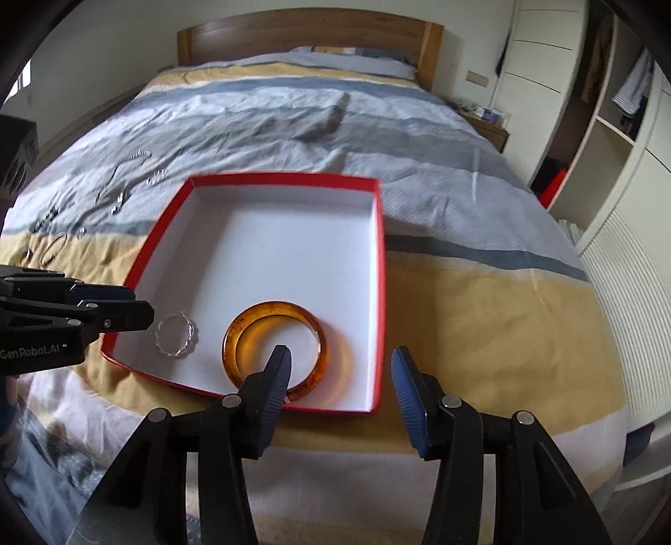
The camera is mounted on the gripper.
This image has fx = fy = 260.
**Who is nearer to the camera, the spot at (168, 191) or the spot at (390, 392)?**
The spot at (390, 392) is nearer the lens.

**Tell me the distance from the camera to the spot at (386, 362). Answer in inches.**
That's 6.9 inches.

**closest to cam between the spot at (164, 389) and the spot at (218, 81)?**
Going with the spot at (164, 389).

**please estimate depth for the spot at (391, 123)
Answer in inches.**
Close to 18.6 inches.

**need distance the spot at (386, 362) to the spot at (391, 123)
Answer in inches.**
20.0 inches or so.

